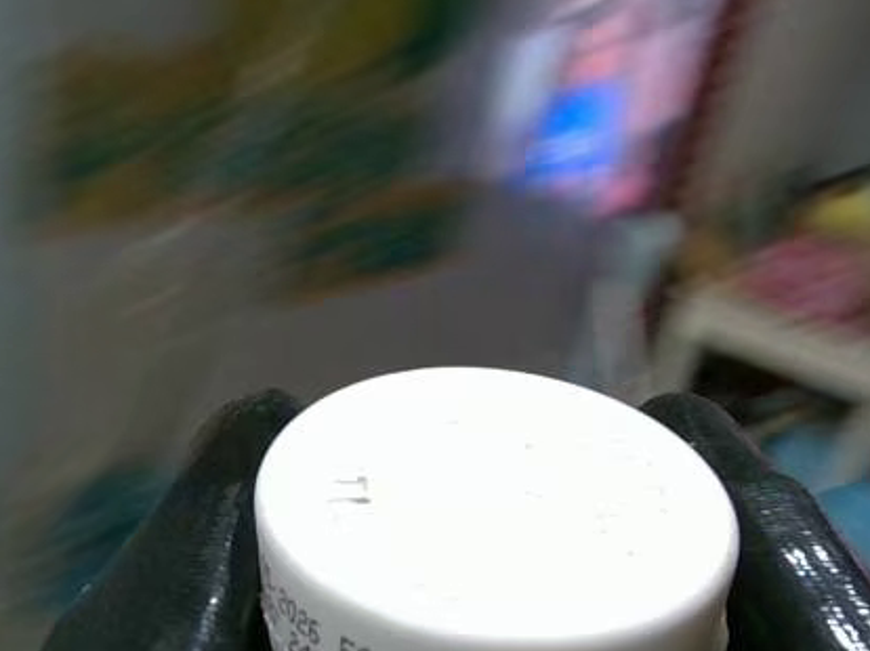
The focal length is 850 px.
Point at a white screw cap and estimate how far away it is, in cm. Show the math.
Pixel: (496, 528)
Edge pixels: (263, 599), (726, 599)
Size in the image = 726 - 263 = 463 px
Real size ≈ 3.3 cm
Distance = focal length * real size / size in the image = 850 * 3.3 / 463 = 6.1 cm
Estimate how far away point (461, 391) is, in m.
0.077
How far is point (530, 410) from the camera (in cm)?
7.5
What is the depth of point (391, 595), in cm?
5.6
